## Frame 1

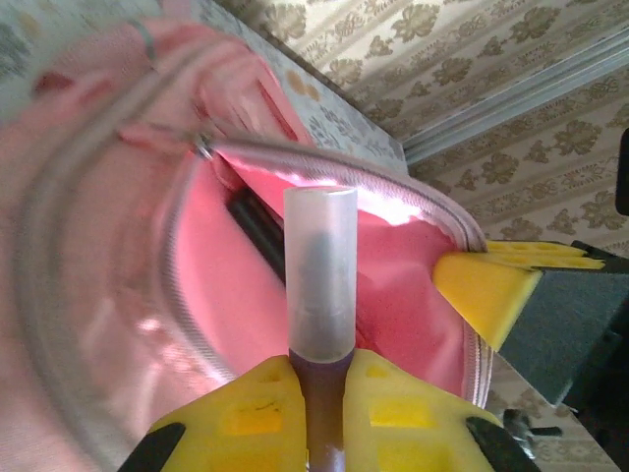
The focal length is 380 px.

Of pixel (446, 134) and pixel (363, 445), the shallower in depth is pixel (363, 445).
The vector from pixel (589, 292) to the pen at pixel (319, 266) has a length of 0.117 meters.
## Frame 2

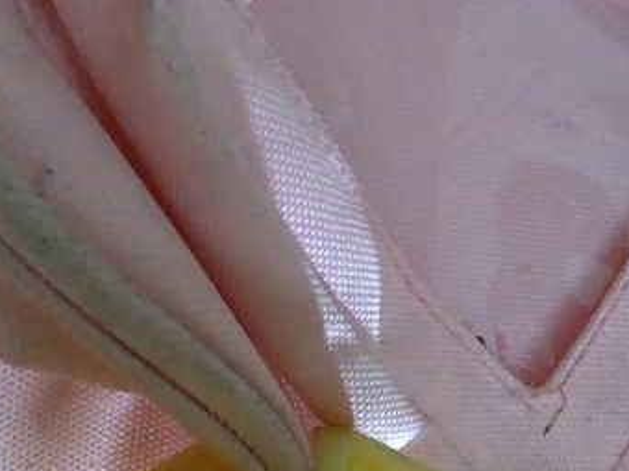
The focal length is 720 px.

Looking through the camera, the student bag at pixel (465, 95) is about 0.133 meters away.
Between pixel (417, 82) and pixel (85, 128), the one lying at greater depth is pixel (417, 82).
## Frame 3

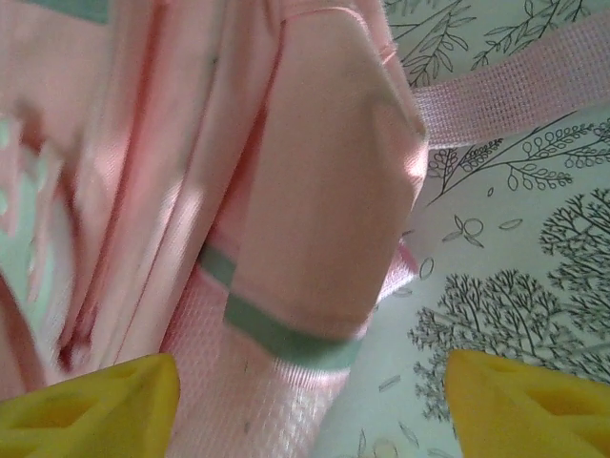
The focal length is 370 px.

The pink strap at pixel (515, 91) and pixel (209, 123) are 0.096 meters apart.
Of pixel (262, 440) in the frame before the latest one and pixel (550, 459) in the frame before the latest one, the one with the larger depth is pixel (550, 459) in the frame before the latest one.
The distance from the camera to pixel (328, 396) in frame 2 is 0.099 meters.
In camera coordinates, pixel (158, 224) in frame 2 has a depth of 0.086 meters.
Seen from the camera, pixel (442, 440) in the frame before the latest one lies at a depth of 0.124 meters.
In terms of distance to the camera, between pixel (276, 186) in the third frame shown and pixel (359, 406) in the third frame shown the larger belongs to pixel (359, 406) in the third frame shown.
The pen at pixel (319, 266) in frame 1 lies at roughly 0.077 meters from the camera.
